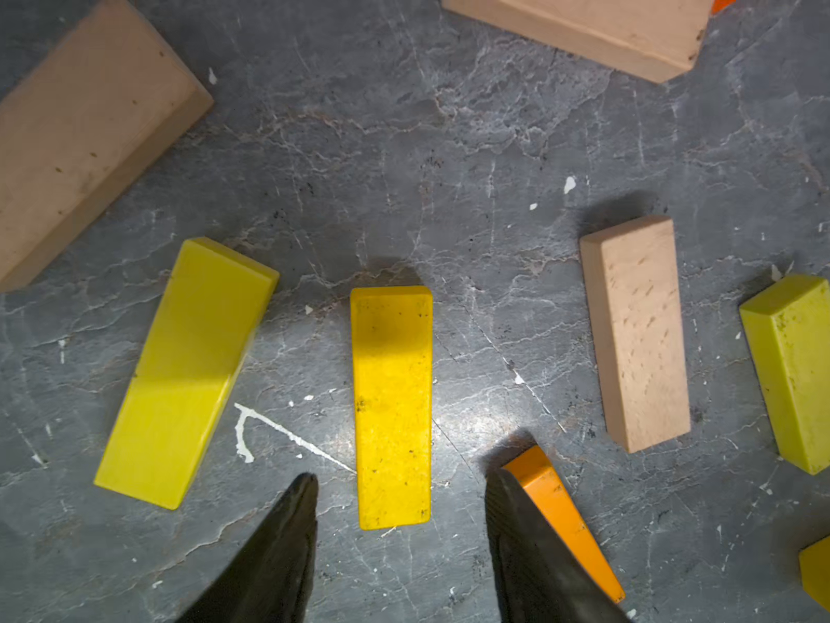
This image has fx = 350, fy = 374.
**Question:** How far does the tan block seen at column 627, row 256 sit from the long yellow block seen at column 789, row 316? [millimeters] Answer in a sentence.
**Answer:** The estimated distance from the tan block seen at column 627, row 256 to the long yellow block seen at column 789, row 316 is 83 mm.

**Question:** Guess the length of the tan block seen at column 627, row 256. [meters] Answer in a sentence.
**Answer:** Judging from the image, the tan block seen at column 627, row 256 is about 0.09 m long.

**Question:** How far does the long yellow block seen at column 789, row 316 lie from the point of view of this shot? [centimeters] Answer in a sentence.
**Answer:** The long yellow block seen at column 789, row 316 is at a depth of 14 cm.

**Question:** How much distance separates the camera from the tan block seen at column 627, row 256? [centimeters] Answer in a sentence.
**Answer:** Looking through the camera, the tan block seen at column 627, row 256 is about 13 cm away.

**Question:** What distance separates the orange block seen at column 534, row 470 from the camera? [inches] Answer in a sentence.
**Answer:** The orange block seen at column 534, row 470 sits 6 in from the camera.

